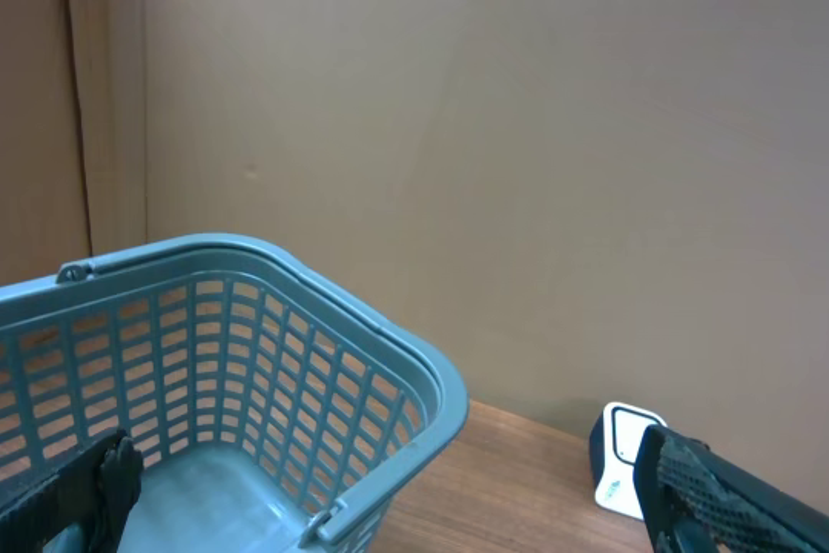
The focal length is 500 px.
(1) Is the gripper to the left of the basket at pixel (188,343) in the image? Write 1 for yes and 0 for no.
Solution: 0
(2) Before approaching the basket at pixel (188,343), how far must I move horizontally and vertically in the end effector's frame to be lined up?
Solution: left: 19.5 cm, down: 19.8 cm
